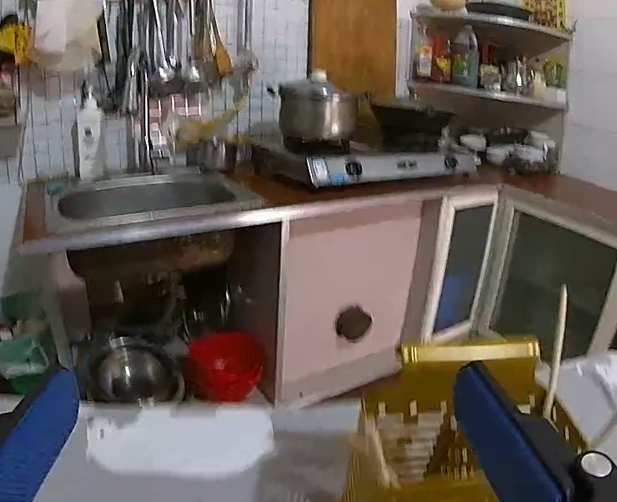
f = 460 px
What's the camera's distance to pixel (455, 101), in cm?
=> ~204.5 centimetres.
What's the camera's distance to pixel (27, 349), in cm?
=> ~103.2 centimetres.
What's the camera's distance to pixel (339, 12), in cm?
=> ~159.7 centimetres.
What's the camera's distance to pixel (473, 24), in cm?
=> ~173.1 centimetres.
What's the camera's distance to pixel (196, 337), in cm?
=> ~142.7 centimetres.
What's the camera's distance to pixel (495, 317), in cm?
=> ~169.7 centimetres.
